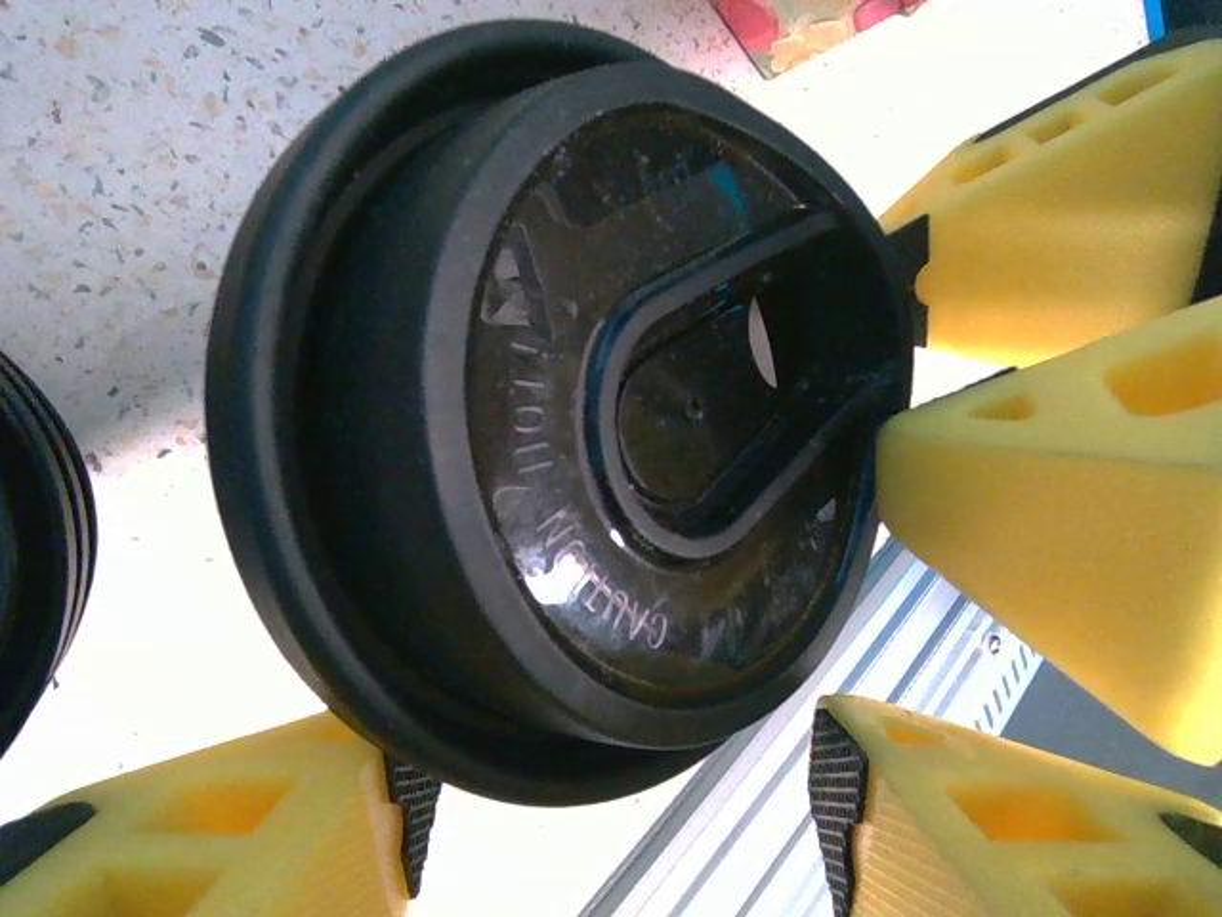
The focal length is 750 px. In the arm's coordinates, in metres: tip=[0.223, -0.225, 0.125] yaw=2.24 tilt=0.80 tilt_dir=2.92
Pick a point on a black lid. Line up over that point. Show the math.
Black lid: pixel (548, 530)
Spot straight below the gripper: (620, 730)
Offset right in the image ≈ -0.022 m
Offset up in the image ≈ 0.028 m
Image right, in the arm's axes = (cos(yaw), sin(yaw)) = (cos(2.24), sin(2.24)) = (-0.620, 0.784)
Image up, in the arm's axes = (-sin(yaw), cos(yaw)) = (-0.784, -0.620)
Move = offset right × image right + offset up × image up = -0.022 × (-0.620, 0.784) + 0.028 × (-0.784, -0.620) = (-0.008, -0.035) m
New position = tip + move = (0.223, -0.225) + (-0.008, -0.035) = (0.215, -0.260) m
Length of the move = √((-0.008)² + (-0.035)²) = 0.036 m
Lined up to begin with (within 0.02 m)? 0.036 ≥ 0.02, so no
